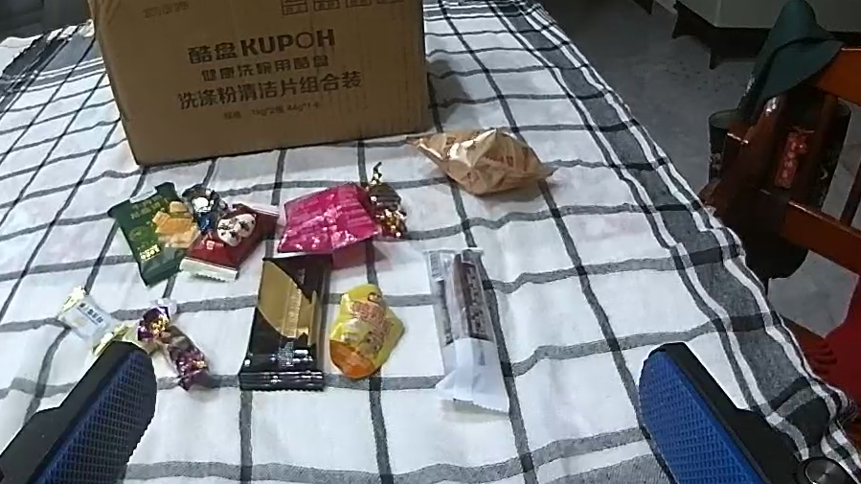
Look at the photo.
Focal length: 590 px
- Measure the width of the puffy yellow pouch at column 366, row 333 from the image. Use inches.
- about 1.5 inches
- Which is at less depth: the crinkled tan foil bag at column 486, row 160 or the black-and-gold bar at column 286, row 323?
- the black-and-gold bar
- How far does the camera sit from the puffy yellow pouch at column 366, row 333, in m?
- about 0.274 metres
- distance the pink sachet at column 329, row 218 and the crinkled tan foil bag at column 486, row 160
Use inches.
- about 3.9 inches
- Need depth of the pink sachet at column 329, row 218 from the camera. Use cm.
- about 33.4 centimetres
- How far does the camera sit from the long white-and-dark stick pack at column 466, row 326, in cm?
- about 27.3 centimetres
